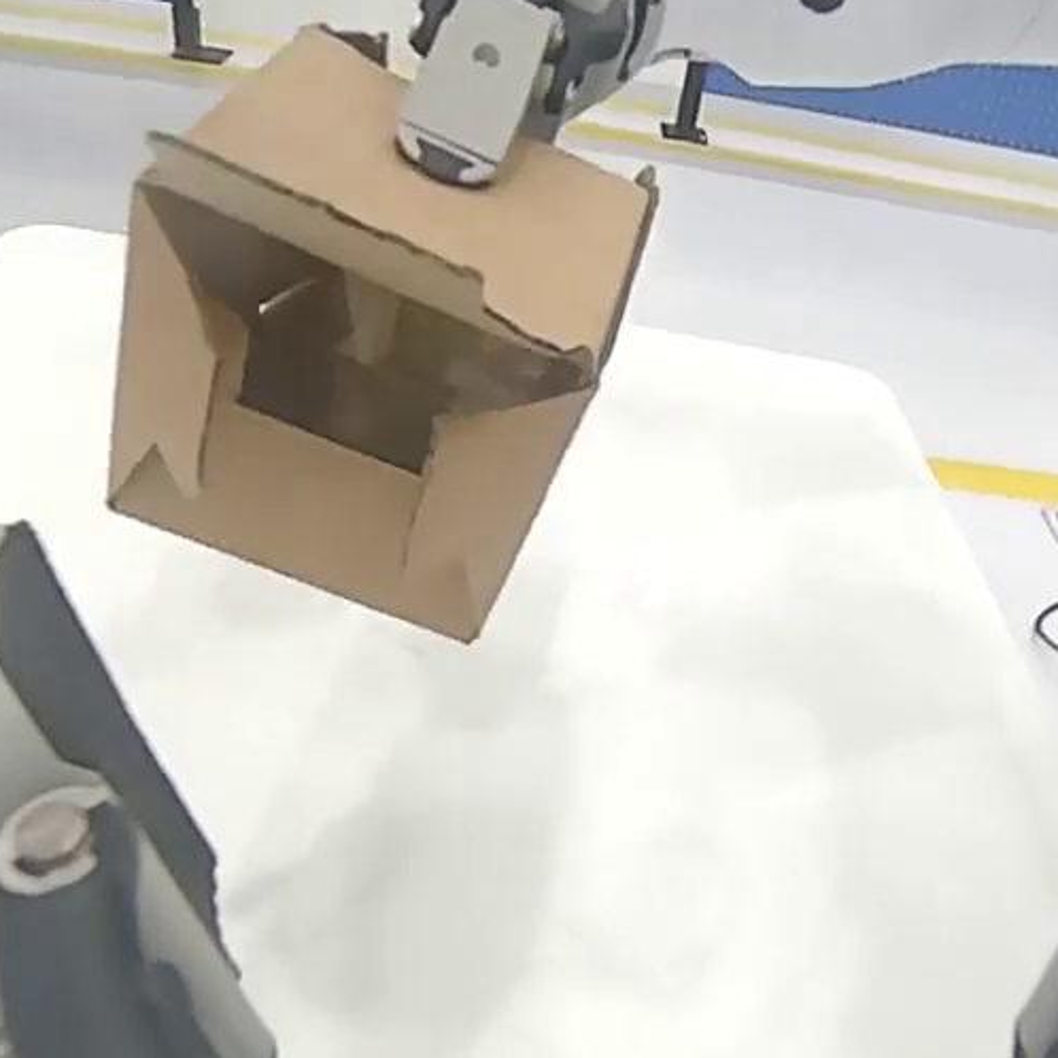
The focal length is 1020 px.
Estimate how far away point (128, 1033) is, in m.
0.066
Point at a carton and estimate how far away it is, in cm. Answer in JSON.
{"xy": [355, 360], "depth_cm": 20.0}
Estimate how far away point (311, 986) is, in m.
0.309
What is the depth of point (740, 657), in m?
0.470
